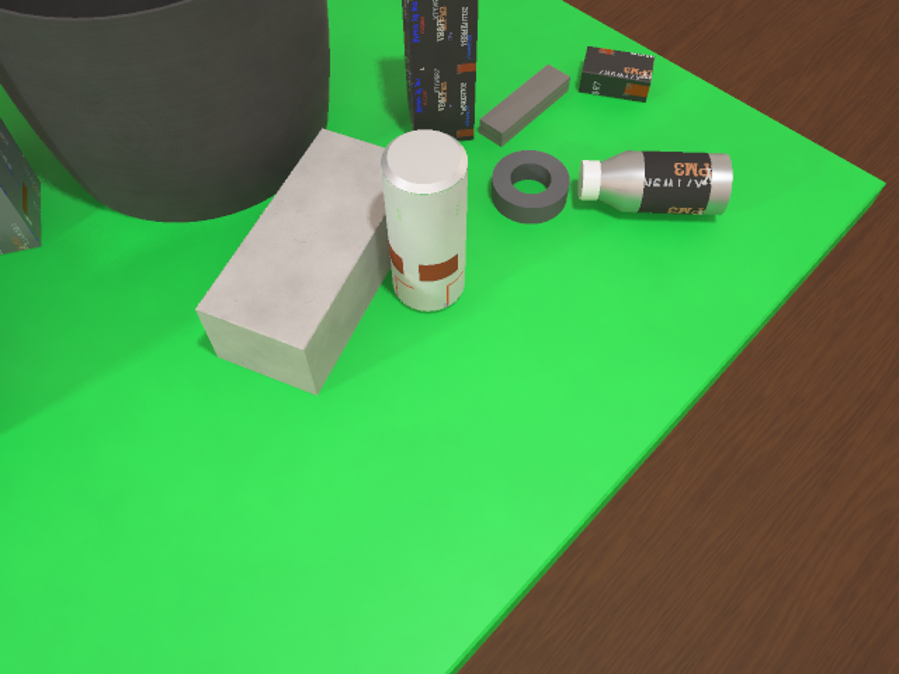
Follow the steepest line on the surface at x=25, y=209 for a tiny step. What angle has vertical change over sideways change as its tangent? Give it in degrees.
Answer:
90°.
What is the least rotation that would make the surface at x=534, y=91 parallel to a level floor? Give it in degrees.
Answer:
0°.
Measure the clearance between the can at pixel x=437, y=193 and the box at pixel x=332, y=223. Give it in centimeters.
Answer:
0.6 centimetres.
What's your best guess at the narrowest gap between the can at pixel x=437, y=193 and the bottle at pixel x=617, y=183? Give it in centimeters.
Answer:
10.7 centimetres.
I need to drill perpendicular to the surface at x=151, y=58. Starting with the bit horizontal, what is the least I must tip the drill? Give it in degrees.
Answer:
1°.
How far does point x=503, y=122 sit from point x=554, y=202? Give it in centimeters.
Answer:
9.6 centimetres.
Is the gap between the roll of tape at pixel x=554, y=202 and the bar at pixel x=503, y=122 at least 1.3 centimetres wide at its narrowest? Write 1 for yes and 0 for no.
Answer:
1
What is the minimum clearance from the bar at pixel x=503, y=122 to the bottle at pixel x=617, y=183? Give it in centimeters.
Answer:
7.3 centimetres.
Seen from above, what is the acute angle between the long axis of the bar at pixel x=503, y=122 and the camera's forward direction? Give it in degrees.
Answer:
42°.
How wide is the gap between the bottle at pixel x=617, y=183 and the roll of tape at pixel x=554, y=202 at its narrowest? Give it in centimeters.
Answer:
0.8 centimetres.
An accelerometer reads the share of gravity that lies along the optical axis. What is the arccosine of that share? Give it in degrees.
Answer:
32°.
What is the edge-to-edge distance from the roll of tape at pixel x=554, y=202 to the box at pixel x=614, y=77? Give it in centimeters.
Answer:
9.7 centimetres.
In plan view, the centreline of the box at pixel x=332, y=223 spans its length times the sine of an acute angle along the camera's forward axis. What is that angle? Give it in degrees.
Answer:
67°.
